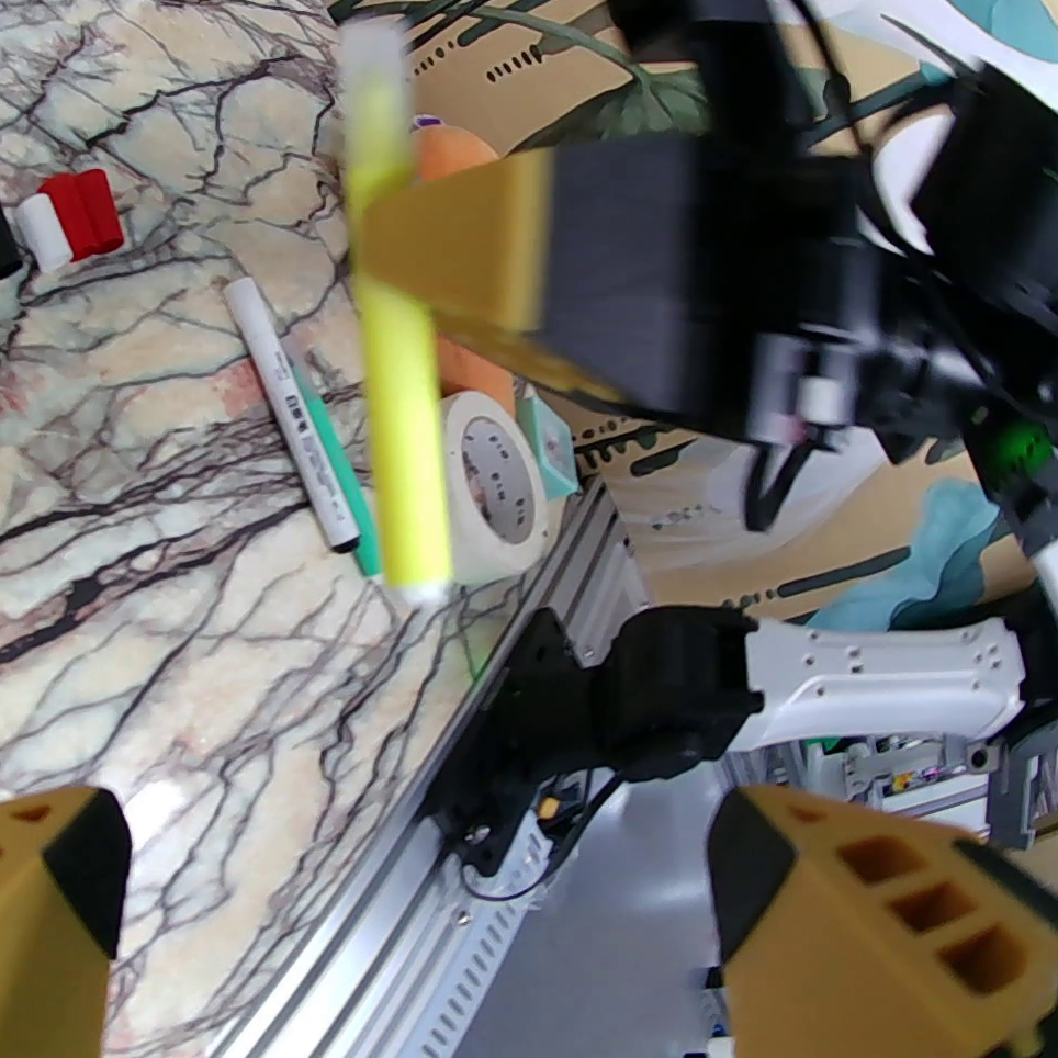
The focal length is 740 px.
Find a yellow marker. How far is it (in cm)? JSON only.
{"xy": [395, 322], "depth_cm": 14.9}
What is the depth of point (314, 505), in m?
0.35
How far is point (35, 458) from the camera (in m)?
0.24
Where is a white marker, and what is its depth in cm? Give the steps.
Location: (245, 299)
Opposite edges: (237, 280), (349, 551)
Size in the image = sqrt((349 - 237)^2 + (551 - 280)^2) = 293 px
True size: about 14.7 cm
Distance = focal length * true size / size in the image = 740 * 14.7 / 293 = 37.1 cm
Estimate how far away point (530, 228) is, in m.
0.13
